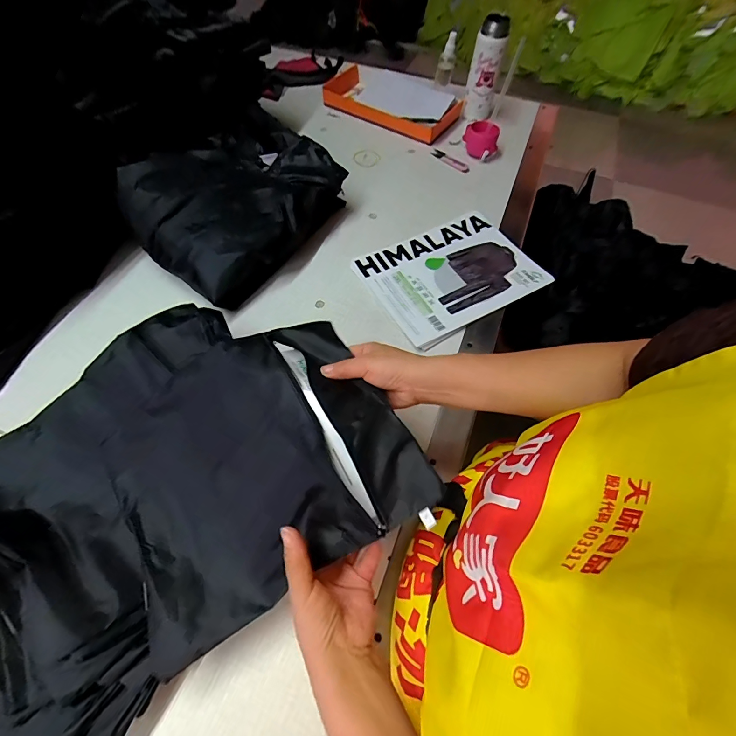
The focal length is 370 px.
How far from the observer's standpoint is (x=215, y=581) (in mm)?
359

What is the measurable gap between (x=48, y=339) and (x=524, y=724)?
28.63 inches

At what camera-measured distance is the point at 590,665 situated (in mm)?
152

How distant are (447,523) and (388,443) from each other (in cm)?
10.2

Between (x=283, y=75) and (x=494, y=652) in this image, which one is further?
(x=283, y=75)

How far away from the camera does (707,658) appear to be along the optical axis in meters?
0.12

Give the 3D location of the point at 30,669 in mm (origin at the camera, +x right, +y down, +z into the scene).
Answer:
(-292, 261, 321)

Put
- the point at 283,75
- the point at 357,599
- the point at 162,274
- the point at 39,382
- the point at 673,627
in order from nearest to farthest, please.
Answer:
the point at 673,627, the point at 357,599, the point at 39,382, the point at 162,274, the point at 283,75

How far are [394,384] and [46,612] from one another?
0.39 m

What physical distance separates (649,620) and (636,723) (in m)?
0.04

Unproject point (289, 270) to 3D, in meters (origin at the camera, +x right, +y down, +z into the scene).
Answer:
(-0.137, -0.169, 0.644)

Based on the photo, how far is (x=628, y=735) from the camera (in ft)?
0.44

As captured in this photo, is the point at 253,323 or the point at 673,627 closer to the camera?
the point at 673,627

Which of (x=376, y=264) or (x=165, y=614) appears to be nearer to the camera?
(x=165, y=614)

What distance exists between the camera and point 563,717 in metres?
0.16

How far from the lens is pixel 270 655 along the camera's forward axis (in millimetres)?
383

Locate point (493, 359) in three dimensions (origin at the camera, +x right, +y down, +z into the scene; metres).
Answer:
(0.127, -0.008, 0.375)

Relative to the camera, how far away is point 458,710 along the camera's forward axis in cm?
20.0

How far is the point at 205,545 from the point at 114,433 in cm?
17.9

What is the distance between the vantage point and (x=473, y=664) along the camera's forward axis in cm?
20.4

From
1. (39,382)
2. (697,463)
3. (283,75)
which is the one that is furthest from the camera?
(283,75)

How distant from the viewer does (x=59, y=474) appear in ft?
1.39
